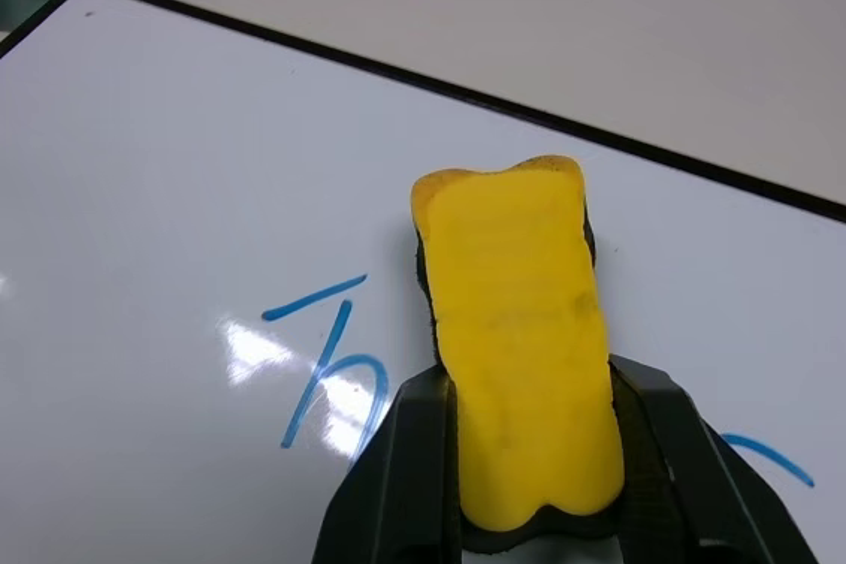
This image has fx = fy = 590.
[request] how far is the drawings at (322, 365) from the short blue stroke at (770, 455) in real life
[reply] 8.8 cm
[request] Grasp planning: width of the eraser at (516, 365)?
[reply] 2.7 cm
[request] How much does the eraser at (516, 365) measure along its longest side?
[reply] 6.4 cm
